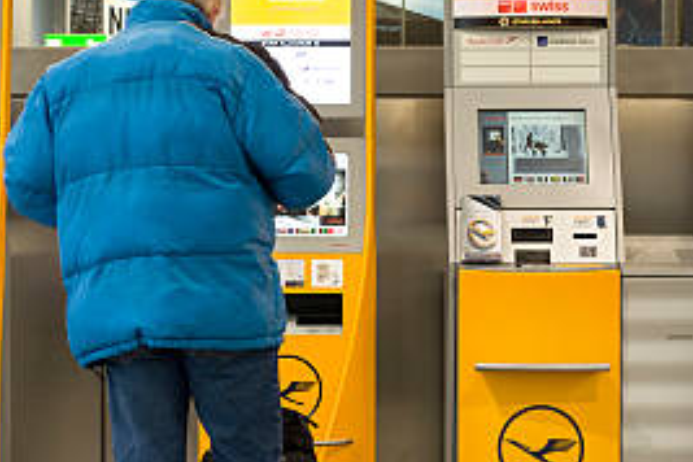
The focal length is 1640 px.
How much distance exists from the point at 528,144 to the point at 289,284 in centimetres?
79

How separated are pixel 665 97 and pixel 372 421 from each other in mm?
1464

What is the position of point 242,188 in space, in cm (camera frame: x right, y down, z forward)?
(-22, -9, 343)

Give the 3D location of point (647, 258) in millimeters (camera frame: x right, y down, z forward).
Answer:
(825, 76, 4554)

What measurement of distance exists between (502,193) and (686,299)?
0.57 metres

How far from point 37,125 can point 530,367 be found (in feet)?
5.19

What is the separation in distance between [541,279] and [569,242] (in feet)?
0.44

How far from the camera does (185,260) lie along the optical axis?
11.0 feet

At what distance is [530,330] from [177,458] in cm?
131

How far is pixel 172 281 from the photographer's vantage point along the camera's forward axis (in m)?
3.33

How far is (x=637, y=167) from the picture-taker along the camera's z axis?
16.8 ft

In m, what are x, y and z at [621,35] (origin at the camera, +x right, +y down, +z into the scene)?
(1.33, -0.95, 8.08)

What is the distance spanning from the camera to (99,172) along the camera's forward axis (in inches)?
135

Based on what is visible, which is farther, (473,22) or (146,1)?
(473,22)

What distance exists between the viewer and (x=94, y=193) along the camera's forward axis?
3419mm

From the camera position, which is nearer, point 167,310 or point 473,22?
point 167,310

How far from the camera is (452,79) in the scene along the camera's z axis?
15.3ft

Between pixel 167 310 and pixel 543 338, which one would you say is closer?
pixel 167 310

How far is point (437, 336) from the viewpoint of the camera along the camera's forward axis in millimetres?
5109

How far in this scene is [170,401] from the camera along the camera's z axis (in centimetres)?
344

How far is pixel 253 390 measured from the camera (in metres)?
3.43
